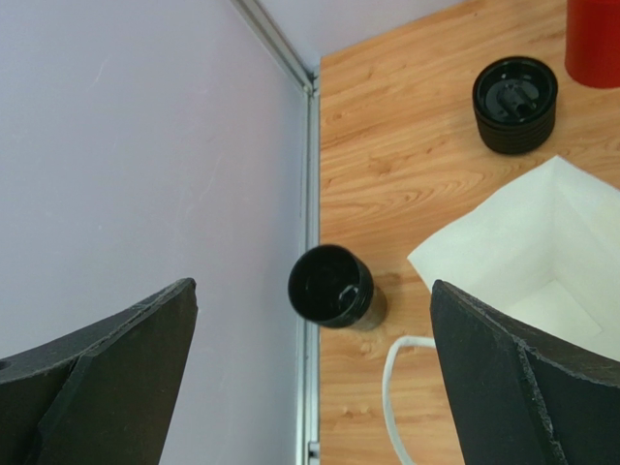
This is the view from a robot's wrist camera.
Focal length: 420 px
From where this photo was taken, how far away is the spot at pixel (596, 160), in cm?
48.6
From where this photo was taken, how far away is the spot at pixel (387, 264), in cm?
56.8
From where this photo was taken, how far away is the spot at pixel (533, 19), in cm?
59.5
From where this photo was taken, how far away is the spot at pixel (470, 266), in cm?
29.1
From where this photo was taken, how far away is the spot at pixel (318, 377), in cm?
56.2
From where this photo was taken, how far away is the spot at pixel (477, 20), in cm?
64.3
